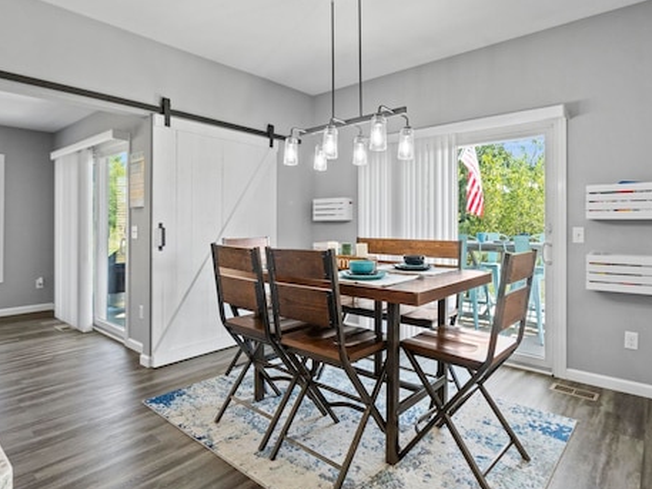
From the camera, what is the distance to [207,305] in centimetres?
392

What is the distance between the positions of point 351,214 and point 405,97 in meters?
1.24

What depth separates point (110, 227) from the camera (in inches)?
181

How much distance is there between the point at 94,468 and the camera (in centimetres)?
208

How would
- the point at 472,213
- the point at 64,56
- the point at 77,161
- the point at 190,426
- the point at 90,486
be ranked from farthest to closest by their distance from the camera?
1. the point at 77,161
2. the point at 472,213
3. the point at 64,56
4. the point at 190,426
5. the point at 90,486

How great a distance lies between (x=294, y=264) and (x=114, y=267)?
11.0ft

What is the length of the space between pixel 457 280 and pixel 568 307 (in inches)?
57.1

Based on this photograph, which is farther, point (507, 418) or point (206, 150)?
point (206, 150)

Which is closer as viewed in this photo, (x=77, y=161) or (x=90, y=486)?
(x=90, y=486)

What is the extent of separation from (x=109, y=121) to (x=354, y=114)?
2.47 metres

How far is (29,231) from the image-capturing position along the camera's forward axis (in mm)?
5767

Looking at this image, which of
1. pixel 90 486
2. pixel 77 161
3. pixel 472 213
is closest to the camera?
pixel 90 486

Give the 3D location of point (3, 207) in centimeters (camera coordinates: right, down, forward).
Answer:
(-405, -47, 553)

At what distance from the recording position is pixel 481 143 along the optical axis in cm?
354

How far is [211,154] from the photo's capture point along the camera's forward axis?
3874mm

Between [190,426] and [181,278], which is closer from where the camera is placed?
[190,426]

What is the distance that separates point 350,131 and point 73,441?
3479mm

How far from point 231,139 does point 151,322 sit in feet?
5.81

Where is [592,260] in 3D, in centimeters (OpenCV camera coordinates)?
(180, 11, 285)

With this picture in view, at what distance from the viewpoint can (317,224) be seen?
4776mm

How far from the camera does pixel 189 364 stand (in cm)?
359

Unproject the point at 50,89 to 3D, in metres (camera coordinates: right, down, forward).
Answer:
(-1.83, -1.03, 2.90)

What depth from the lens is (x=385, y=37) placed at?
3.34 m
